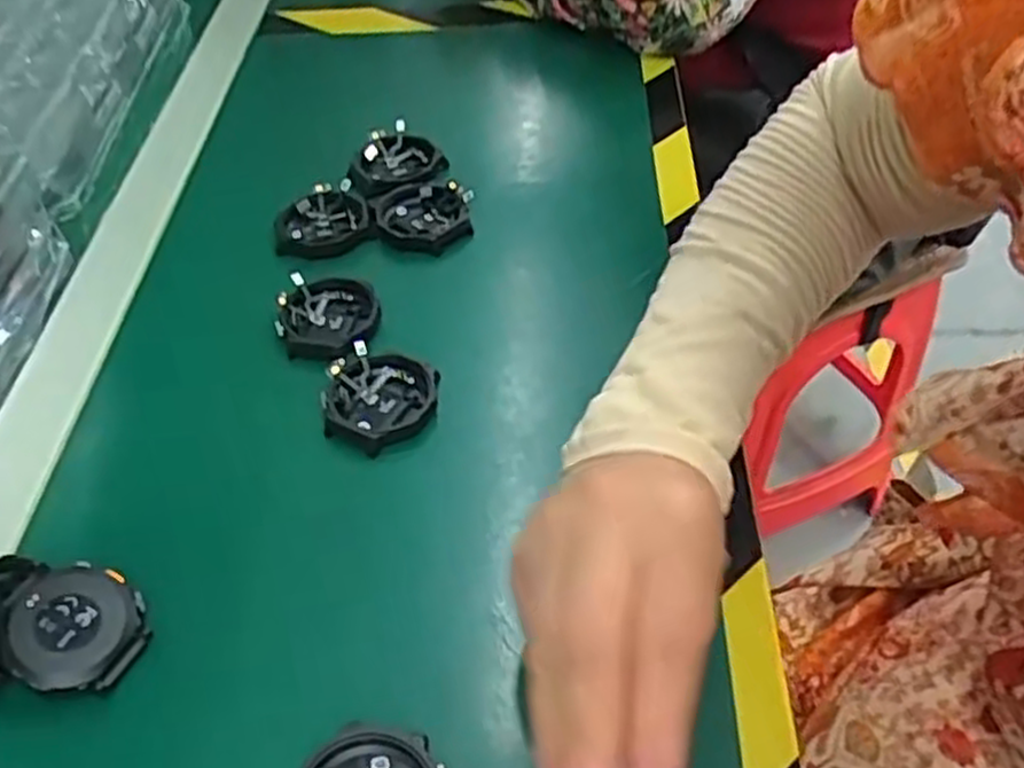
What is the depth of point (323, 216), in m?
0.458
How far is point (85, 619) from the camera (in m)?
0.314
